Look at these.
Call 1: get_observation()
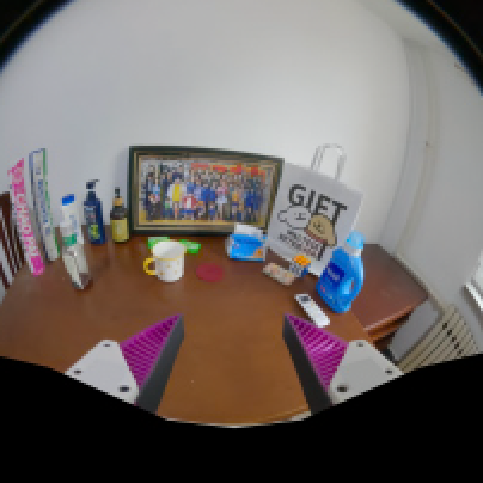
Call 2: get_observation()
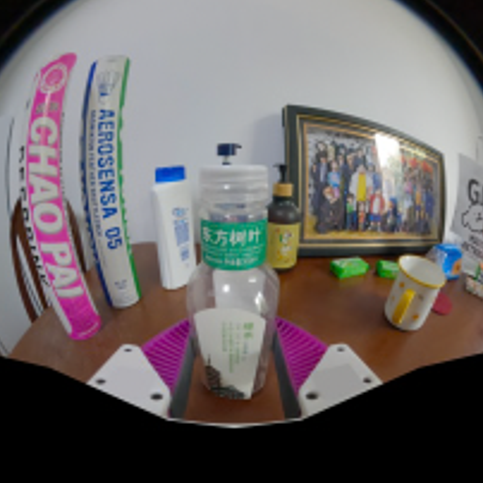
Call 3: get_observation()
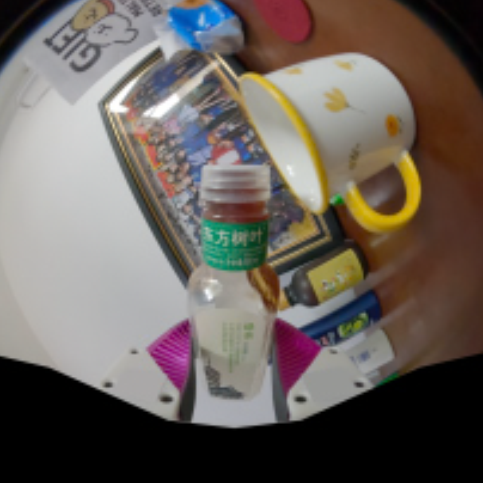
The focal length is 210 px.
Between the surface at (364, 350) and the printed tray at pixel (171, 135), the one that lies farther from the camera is the printed tray at pixel (171, 135).
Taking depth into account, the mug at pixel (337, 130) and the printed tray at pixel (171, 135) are thirty-nine centimetres apart.
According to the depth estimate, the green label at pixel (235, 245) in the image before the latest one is ten centimetres from the camera.
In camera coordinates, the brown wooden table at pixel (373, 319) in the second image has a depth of twenty-five centimetres.
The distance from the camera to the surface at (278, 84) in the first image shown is sixty-six centimetres.
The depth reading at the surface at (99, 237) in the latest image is forty-nine centimetres.
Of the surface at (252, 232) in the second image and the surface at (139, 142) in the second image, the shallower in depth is the surface at (252, 232) in the second image.
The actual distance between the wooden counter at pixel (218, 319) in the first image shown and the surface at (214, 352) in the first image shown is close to ten centimetres.
